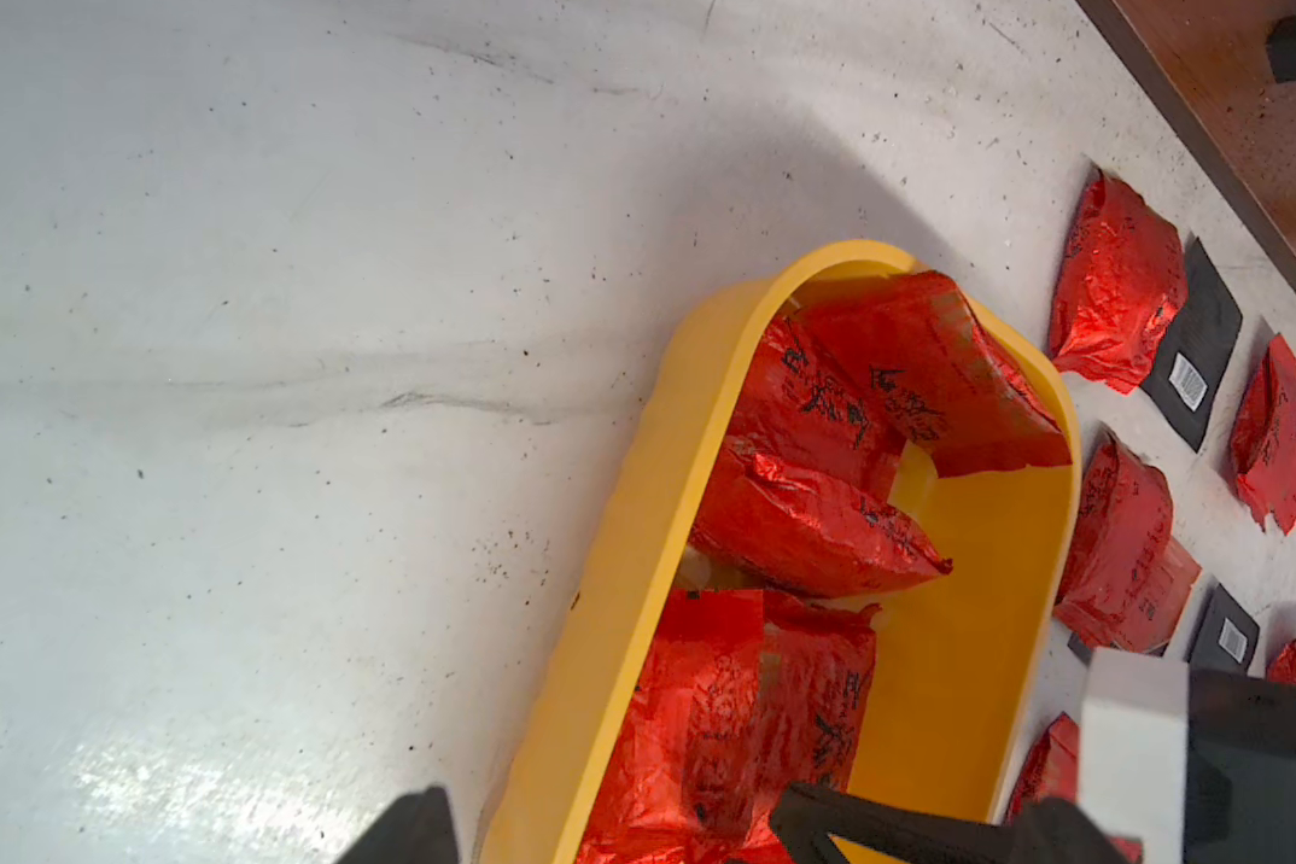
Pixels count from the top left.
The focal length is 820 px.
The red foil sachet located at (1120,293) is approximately 6 cm in width.
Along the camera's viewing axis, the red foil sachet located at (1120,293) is 38 cm out.
